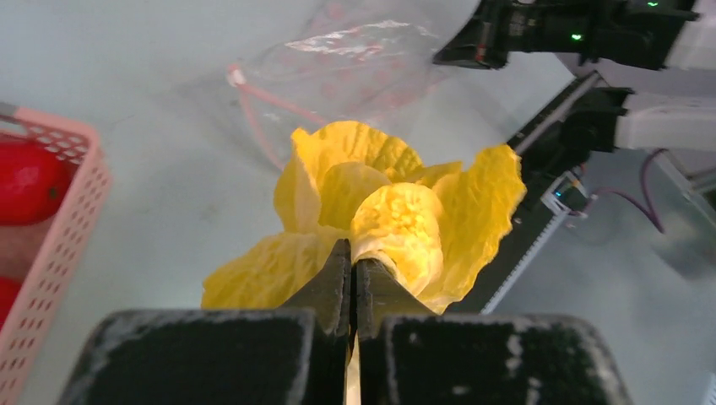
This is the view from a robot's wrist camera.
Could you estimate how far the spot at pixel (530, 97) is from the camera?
649 mm
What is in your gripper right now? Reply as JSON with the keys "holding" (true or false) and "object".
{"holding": true, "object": "yellow leafy item"}
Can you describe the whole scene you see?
My dark gripper is in front of a pale grey table, with a yellow, leafy object between its fingers. A pink basket with red items inside is on the left, and a clear plastic bag with pinkish-red markings lies near the top. On the right there is another robot arm with small green lights, along with some cabling.
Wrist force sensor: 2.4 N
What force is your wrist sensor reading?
My wrist force sensor reads 2.4 N.
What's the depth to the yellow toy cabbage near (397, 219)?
140 mm
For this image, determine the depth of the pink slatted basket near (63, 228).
288 mm
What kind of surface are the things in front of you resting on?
A smooth, pale grey tabletop
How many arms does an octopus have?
Eight arms
